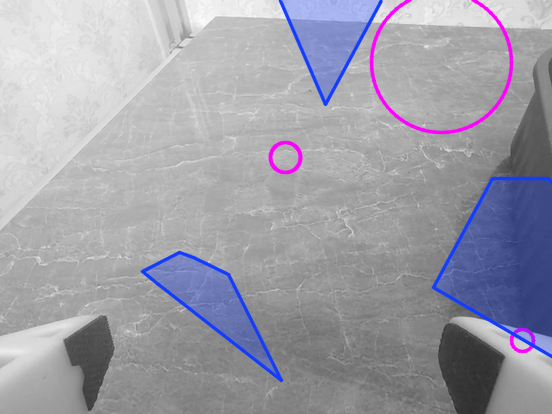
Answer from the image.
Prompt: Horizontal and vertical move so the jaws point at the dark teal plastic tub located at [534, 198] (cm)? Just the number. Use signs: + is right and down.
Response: (+12.7, -0.4)

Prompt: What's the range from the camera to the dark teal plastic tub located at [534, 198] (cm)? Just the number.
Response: 16.5

